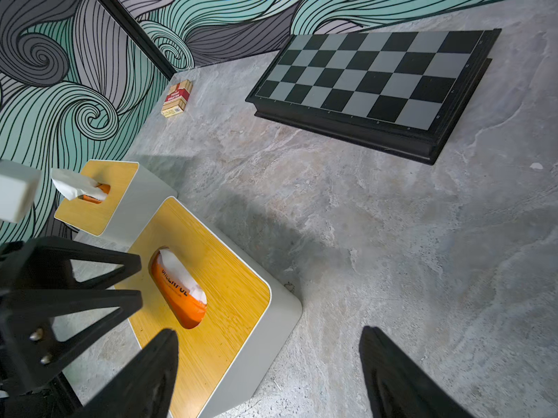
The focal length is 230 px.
I need to know which is nearer the camera, the point at (90, 175) or the point at (311, 369).
=> The point at (311, 369)
Please compute the straight-line distance between the point at (372, 299) and the point at (180, 107). Give it in centimeters. Round it. Write numbers in words.
=> Fifty-eight centimetres
Estimate depth: the point at (372, 299). Give it in centimeters. Round it. Write numbers in words.
=> Twenty-five centimetres
Depth-wise, which is further back, the point at (129, 338) or the point at (180, 107)?
=> The point at (180, 107)
Depth check: is the point at (540, 102) in front of the point at (385, 363) from the camera's point of view? Write 1 for yes and 0 for no.
=> 0
How far are the point at (311, 369) and the point at (90, 175) from each other in centimeters? Round it. Write numbers in words.
=> Fifty-two centimetres
